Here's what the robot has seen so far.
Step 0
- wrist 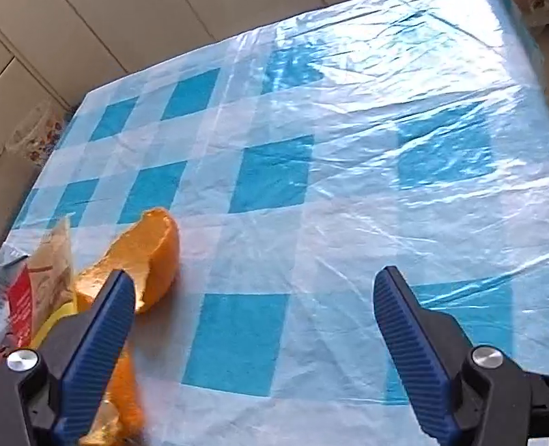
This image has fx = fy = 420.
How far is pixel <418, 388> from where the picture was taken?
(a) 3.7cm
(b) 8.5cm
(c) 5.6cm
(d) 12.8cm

b

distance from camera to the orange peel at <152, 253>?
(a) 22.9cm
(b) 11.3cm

a

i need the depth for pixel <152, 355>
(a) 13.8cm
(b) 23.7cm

b

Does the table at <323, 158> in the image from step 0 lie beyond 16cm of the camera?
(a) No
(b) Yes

b

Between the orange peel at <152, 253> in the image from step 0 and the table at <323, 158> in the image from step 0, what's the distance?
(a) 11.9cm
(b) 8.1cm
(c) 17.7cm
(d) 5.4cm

a

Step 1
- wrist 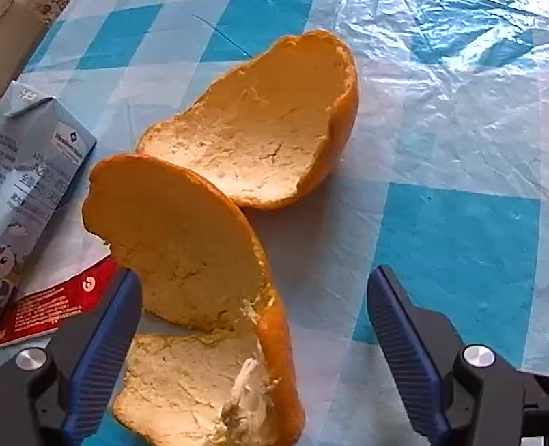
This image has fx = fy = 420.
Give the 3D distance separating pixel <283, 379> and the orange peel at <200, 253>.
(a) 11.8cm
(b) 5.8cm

b

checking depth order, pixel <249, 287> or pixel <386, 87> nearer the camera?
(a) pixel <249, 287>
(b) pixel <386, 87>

a

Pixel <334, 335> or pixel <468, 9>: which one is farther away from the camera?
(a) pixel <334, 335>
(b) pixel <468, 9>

b

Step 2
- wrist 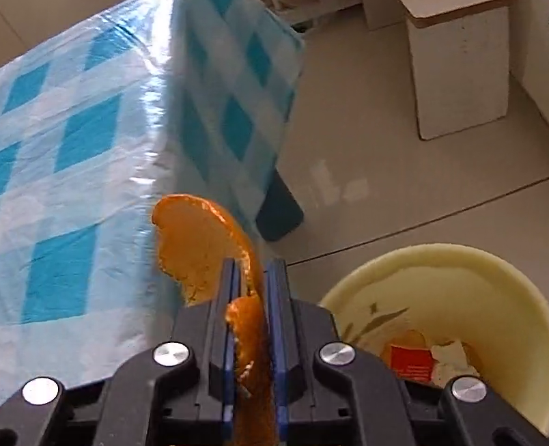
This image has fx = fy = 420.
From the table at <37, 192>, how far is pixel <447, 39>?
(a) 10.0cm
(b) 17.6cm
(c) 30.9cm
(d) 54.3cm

d

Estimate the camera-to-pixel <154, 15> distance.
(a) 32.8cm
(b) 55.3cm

a

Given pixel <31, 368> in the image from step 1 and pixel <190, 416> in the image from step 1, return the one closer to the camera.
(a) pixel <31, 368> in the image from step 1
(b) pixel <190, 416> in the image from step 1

a

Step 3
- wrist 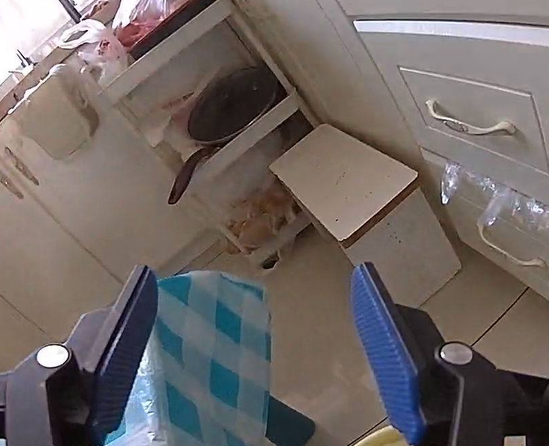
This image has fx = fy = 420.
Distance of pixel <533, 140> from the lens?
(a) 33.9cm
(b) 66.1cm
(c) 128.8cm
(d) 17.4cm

a

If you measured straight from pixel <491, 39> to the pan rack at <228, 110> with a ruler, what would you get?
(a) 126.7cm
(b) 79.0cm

b

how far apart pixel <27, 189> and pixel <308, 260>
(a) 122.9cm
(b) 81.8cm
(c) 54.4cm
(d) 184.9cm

b

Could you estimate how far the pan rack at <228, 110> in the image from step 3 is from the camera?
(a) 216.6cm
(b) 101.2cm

b

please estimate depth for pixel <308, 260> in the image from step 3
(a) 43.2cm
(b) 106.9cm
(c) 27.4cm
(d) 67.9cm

b

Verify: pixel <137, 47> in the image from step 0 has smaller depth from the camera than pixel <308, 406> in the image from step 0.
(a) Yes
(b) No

b

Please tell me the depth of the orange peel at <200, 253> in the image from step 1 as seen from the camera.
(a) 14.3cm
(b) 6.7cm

a

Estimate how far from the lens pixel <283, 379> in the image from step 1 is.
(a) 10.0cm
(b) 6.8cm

a

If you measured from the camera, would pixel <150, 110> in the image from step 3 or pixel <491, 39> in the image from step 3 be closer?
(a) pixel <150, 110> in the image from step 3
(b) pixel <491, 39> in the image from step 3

b

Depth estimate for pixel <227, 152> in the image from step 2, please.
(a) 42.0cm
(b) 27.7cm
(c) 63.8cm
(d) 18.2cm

a

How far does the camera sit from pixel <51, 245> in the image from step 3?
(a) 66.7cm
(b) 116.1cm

b

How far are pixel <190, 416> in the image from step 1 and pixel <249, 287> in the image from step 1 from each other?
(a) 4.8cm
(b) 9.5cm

a

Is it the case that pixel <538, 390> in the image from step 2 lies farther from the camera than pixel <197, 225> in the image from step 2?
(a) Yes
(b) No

a

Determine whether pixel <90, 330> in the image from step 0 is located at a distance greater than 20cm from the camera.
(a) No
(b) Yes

a

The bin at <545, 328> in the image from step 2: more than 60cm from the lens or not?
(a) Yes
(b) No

b

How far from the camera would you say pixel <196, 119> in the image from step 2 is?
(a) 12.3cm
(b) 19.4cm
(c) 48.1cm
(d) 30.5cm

d

